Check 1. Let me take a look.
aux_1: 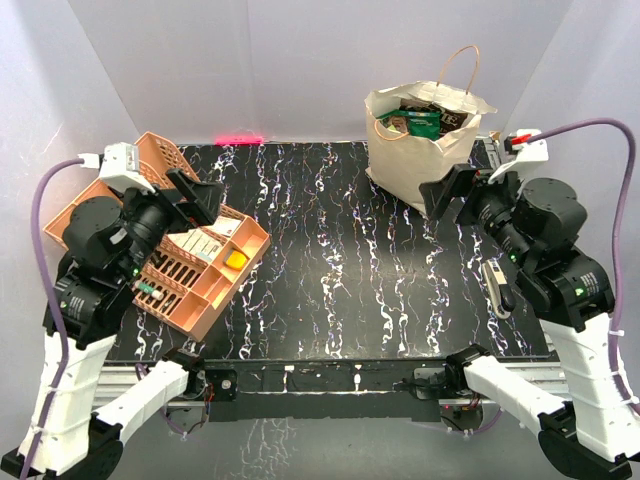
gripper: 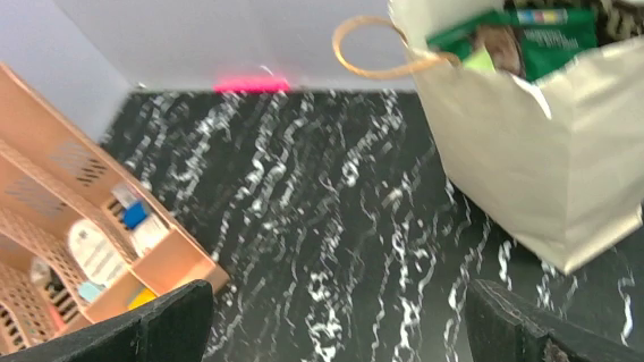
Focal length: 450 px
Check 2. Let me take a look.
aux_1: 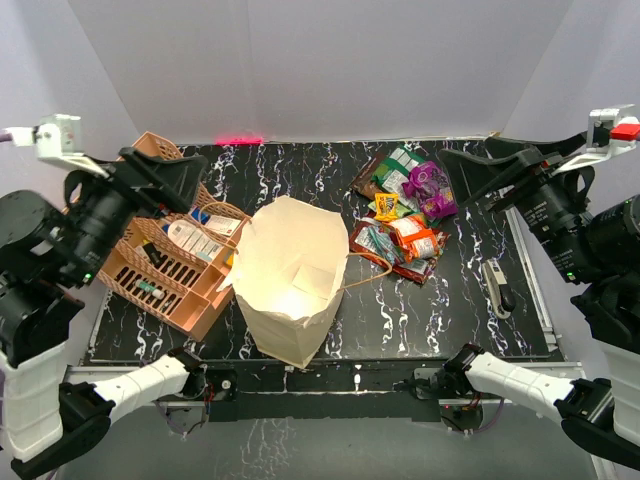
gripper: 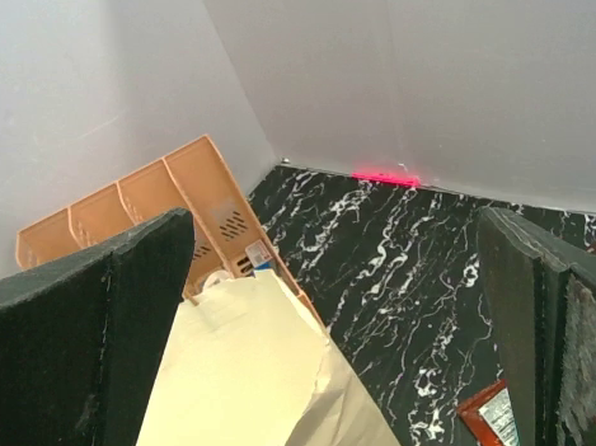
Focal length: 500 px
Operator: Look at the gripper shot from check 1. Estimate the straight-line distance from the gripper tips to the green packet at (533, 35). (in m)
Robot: About 0.44 metres.
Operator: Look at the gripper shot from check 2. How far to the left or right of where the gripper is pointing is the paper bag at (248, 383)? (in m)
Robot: Left 0.09 metres.
